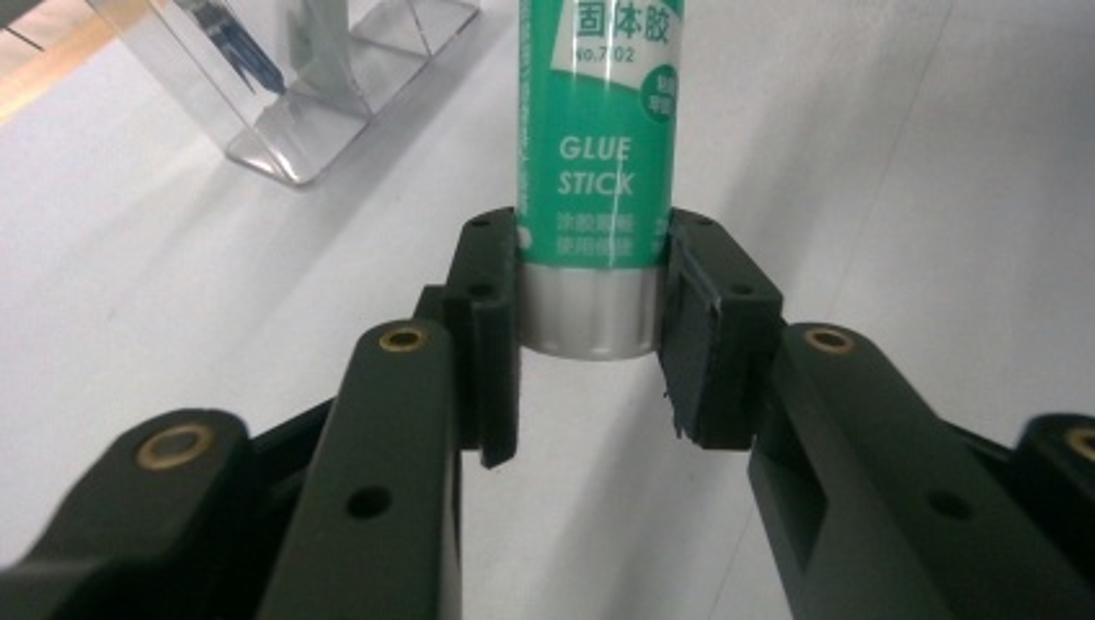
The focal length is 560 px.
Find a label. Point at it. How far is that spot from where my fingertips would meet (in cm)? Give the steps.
Where the fingertips would meet: pixel (572, 285), depth ≈ 10.8 cm
Label: pixel (597, 45), depth ≈ 8.7 cm
Forward = object depth - fingertip depth = 8.7 - 10.8 = -2.1 cm
Right of the fingertips ≈ 0.3 cm
Down from the fingertips ≈ -3.7 cm
Total distance = √(forward² + right² + down²) = √((-2.1)² + 0.3² + (-3.7)²) = 4.3 cm
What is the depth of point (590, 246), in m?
0.096
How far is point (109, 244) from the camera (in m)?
0.227
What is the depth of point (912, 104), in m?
0.192
